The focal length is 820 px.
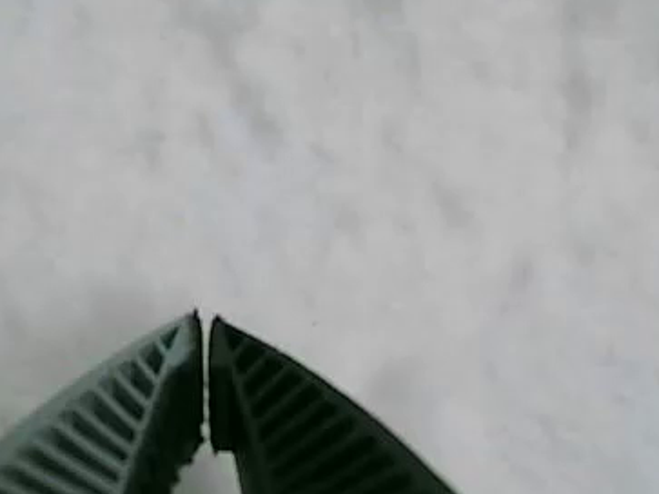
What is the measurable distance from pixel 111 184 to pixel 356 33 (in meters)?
0.053

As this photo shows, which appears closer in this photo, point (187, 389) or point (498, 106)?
point (187, 389)

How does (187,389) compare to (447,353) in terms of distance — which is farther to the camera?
(447,353)

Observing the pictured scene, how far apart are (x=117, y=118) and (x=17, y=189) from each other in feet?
0.079

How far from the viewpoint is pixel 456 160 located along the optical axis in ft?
0.468

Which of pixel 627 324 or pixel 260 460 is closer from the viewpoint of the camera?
pixel 260 460

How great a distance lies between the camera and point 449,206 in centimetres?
14.2

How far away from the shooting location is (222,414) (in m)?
0.115

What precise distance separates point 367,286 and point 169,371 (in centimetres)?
4.4

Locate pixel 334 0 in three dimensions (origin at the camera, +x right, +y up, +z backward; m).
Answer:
(0.001, 0.045, -0.148)

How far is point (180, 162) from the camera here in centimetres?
14.9

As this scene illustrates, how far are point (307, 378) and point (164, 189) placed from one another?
0.182 ft

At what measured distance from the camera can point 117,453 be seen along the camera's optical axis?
0.097m

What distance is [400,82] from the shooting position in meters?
0.145

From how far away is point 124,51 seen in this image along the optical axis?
0.502 ft

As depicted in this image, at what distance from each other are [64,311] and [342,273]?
0.171ft

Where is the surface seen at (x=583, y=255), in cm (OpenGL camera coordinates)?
(4.1, -0.1, -13.9)

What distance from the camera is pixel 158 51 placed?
152mm

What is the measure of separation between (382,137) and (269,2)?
34mm

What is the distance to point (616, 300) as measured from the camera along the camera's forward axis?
13.7 centimetres

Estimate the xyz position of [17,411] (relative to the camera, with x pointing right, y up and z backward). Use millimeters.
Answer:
(-57, -30, -149)
